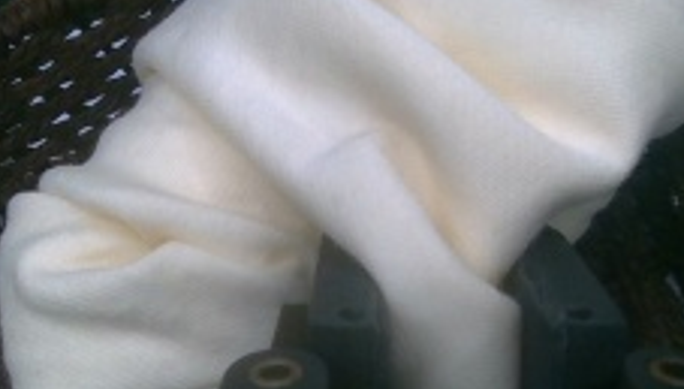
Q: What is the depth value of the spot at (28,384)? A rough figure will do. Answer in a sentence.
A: In this image, the depth of the spot at (28,384) is roughly 4 inches.
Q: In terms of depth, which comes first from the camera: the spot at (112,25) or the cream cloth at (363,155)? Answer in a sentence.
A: In the comparison between the spot at (112,25) and the cream cloth at (363,155), the closer to the camera is the cream cloth at (363,155).
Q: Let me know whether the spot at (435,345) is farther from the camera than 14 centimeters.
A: no
